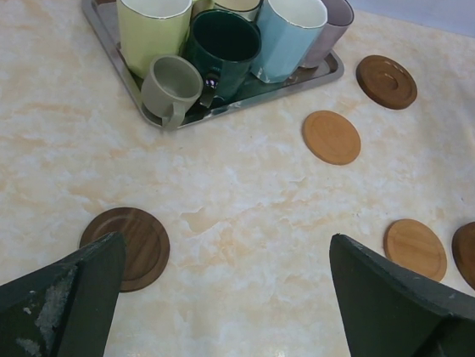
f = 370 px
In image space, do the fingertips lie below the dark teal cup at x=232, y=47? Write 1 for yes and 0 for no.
1

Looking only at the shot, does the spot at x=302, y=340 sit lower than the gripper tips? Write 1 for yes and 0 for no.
1

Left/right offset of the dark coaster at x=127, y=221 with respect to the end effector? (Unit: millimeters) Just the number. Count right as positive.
-103

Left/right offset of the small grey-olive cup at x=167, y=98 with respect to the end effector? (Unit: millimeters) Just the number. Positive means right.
-64

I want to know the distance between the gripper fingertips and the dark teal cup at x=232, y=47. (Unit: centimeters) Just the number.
39.1

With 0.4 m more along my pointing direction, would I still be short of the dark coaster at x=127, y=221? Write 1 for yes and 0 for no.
0

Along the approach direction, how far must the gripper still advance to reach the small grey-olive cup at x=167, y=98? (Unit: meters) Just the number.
0.264

